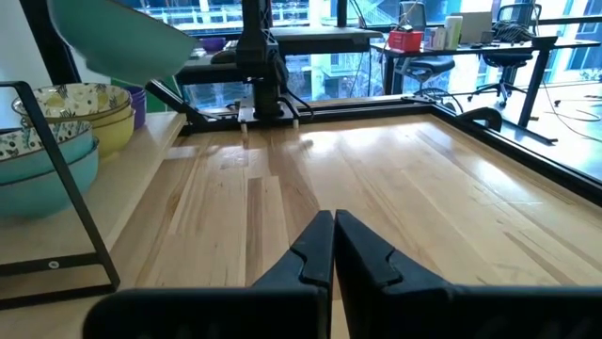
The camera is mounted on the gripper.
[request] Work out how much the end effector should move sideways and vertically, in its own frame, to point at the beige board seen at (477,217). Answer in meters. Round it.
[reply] right by 0.18m and down by 0.11m
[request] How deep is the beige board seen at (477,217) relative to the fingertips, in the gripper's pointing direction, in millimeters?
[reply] about 211mm
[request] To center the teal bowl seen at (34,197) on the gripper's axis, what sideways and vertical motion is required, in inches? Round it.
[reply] left by 9in and down by 2in
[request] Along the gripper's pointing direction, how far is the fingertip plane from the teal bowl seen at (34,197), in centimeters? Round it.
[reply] about 14cm
